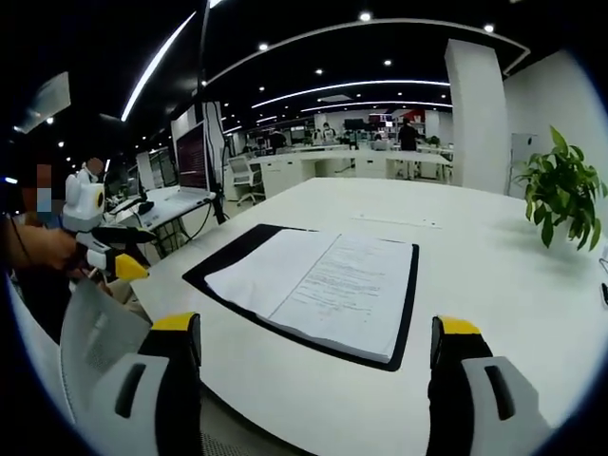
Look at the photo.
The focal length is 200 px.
[INFO] range to pixel [194, 240]: 59.5 cm
[INFO] which farther pixel [194, 283] vs pixel [208, 314]: pixel [194, 283]
[INFO] greater camera distance (pixel [283, 176], pixel [298, 136]): pixel [298, 136]
[INFO] sensor-to-pixel [445, 321] distance: 8.2 cm
[INFO] viewer distance to pixel [282, 172]: 278.9 cm
